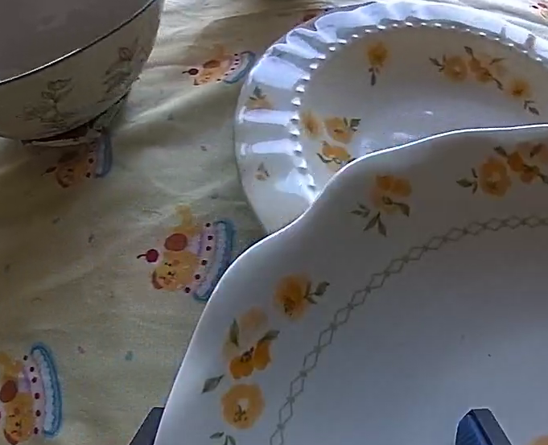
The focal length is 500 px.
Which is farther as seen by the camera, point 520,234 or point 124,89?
point 124,89

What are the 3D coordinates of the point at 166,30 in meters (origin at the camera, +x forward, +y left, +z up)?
(0.278, 0.066, 0.116)

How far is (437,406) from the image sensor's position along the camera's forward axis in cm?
11.1

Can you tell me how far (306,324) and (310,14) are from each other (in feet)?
0.781

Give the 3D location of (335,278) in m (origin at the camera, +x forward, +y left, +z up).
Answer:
(0.111, -0.014, -0.013)

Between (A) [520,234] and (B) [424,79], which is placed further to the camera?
(B) [424,79]

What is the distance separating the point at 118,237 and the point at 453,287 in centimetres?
13.6

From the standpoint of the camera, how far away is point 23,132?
0.623 feet

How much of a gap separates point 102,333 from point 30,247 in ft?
0.179

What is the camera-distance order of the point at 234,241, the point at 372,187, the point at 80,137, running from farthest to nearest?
the point at 80,137 > the point at 234,241 > the point at 372,187

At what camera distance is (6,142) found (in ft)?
0.763

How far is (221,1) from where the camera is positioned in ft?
0.980

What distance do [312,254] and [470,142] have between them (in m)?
0.053

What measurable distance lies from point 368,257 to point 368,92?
0.137 meters

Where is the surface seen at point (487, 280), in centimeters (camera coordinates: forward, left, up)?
(12.3, -5.7, -1.5)

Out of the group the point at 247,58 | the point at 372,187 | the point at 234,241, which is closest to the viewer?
the point at 372,187

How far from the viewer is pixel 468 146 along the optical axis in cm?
12.2

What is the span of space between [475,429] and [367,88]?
17.3cm

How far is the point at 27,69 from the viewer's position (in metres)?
0.225

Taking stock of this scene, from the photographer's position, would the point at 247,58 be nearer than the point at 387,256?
No

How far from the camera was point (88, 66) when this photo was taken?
16.9 centimetres

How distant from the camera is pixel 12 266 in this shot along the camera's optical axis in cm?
19.1

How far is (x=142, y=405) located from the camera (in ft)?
0.533
